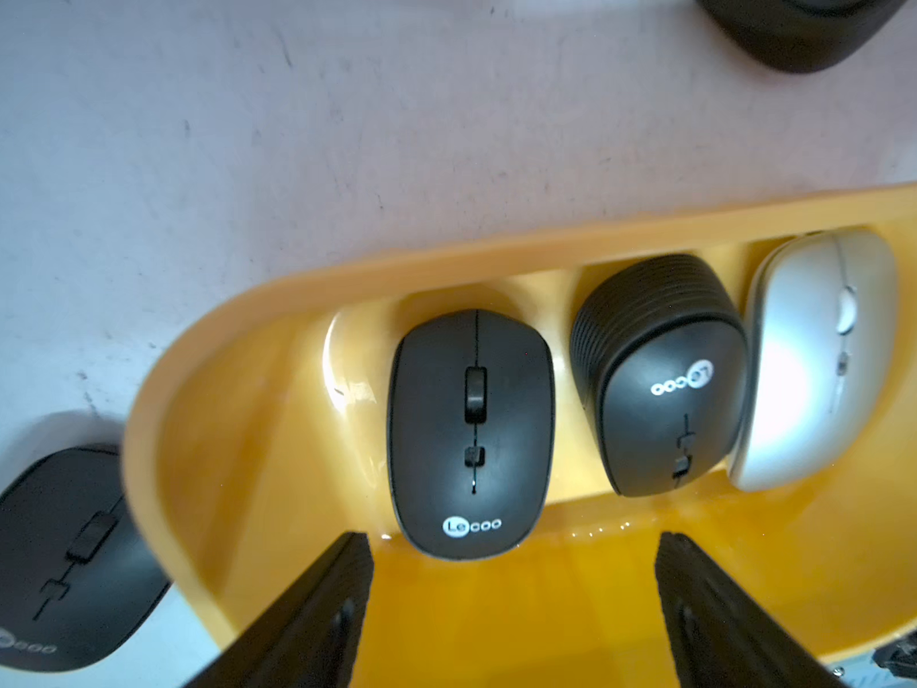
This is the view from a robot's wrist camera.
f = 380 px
Teleop check: in the wrist view, should I jog up or down to line up with the black mouse, and how far? (Unit: meters) Count up as positive.
0.005
how much further does the gripper need to advance to be level with the black mouse
(Unit: meters)
0.037
To center the gripper on the black mouse, go left or right?
left
